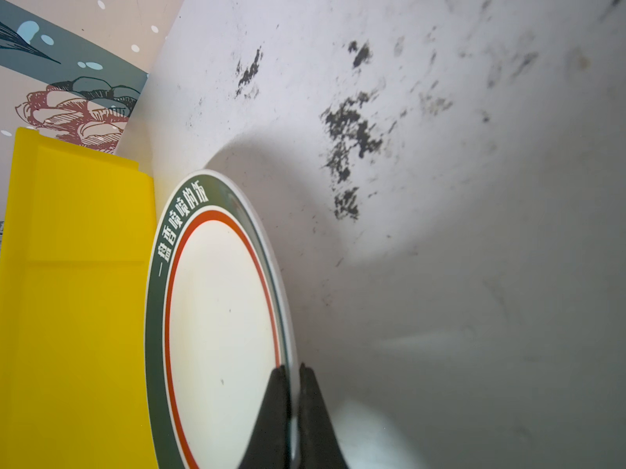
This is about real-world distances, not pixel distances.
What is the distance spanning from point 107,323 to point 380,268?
21.1 centimetres

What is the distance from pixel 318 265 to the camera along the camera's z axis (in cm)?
11.2

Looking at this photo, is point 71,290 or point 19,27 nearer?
point 71,290

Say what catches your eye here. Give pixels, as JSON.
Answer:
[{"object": "teal-and-red band", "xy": [157, 328]}]

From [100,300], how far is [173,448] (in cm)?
11.4

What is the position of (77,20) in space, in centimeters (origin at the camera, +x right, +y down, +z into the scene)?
(-23.8, -20.2, 24.4)

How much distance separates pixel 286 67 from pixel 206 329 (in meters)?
0.147

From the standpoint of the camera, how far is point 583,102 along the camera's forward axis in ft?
0.214

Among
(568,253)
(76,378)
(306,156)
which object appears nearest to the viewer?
(568,253)

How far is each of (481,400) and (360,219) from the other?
6.0 centimetres

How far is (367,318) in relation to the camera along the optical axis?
9.7cm

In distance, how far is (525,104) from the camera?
7.2cm

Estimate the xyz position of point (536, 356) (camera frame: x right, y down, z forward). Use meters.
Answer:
(0.053, 0.027, 0.068)

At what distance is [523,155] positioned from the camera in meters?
0.071

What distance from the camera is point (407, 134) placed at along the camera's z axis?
91mm

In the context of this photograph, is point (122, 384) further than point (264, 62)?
Yes

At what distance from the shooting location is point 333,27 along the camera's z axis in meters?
0.115

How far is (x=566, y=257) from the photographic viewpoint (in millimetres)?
66
